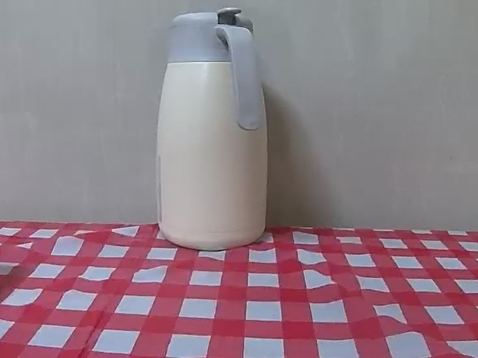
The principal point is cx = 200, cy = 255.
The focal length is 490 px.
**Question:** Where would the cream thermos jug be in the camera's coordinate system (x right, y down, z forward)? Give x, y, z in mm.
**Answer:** (19, -113, 500)

